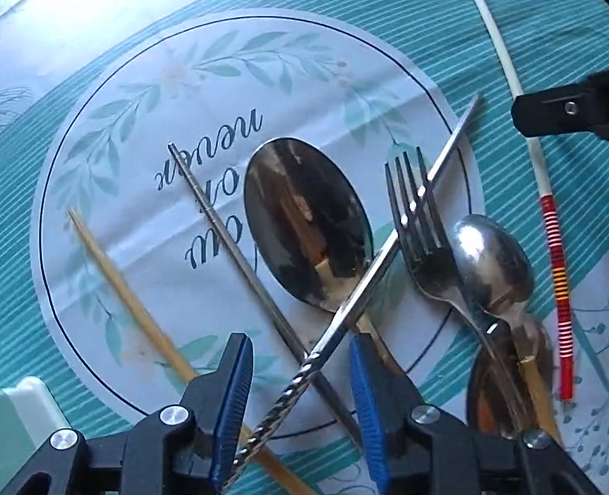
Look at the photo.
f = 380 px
<question>The spot at x=222, y=72 or the spot at x=560, y=297, which one's closer?</question>
<answer>the spot at x=560, y=297</answer>
<question>Relative to the camera, is the spot at x=520, y=115 nearer than the spot at x=165, y=399? (Y/N)</question>
<answer>Y</answer>
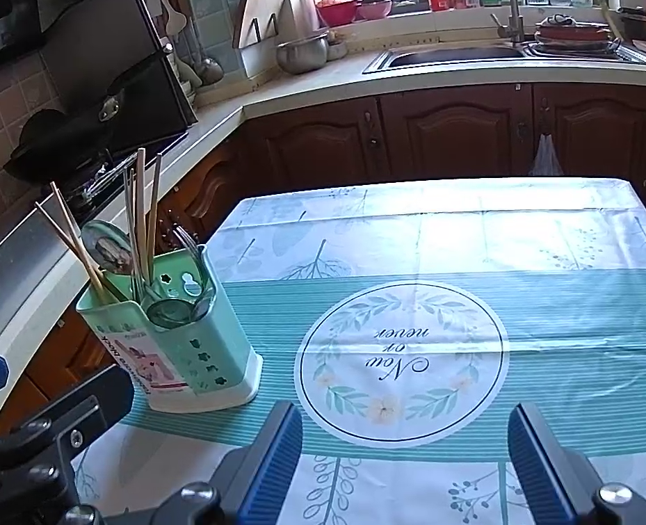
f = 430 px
<question>The spot at x=548, y=170 or the spot at x=307, y=494, which one's closer?</question>
<answer>the spot at x=307, y=494</answer>
<question>Relative to the camera, is the spot at x=265, y=31 nearer than the spot at x=250, y=439? (Y/N)</question>
<answer>N</answer>
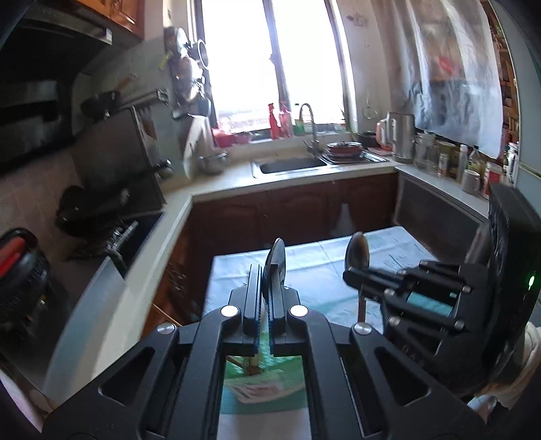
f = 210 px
<question>The spot at x=421, y=254 or the spot at x=384, y=131, which one's closer?</question>
<answer>the spot at x=421, y=254</answer>
<question>Relative to the camera, is the spot at x=289, y=241 nearer than the spot at x=236, y=346? (Y/N)</question>
<answer>N</answer>
